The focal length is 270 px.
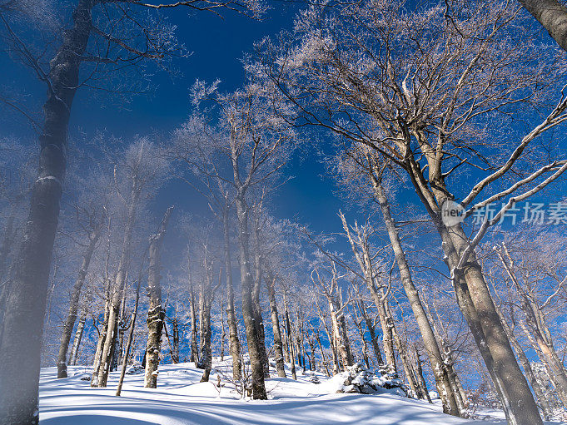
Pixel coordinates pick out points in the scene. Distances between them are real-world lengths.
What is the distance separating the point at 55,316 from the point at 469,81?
21359mm

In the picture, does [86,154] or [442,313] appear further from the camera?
[442,313]

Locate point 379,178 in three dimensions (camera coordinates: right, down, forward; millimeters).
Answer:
(2918, -1037, 8129)

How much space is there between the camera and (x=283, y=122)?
25.6 feet

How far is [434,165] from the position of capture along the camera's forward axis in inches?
169

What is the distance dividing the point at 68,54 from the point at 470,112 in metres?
5.80

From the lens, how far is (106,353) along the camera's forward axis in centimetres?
826

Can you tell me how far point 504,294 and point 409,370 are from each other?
6.43 meters

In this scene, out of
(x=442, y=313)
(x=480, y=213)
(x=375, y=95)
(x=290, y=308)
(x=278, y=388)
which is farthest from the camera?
(x=290, y=308)

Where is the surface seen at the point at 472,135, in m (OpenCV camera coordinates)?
(3.25, -1.33, 4.55)

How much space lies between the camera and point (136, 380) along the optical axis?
1186 cm

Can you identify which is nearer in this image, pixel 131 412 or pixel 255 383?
pixel 131 412

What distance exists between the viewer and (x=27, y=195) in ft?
18.9

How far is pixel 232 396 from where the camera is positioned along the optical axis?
772 centimetres

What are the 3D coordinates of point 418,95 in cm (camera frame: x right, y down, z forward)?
(170, -147, 334)

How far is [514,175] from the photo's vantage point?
4573 millimetres

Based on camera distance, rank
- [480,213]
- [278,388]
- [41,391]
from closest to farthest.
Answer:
[480,213] → [41,391] → [278,388]

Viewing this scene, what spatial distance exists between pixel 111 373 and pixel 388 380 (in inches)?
536

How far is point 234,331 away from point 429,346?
7.05 m

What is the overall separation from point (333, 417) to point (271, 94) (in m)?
5.62

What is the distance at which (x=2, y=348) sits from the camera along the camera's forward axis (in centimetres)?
265

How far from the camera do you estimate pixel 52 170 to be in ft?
11.2

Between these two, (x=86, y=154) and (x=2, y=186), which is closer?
(x=86, y=154)
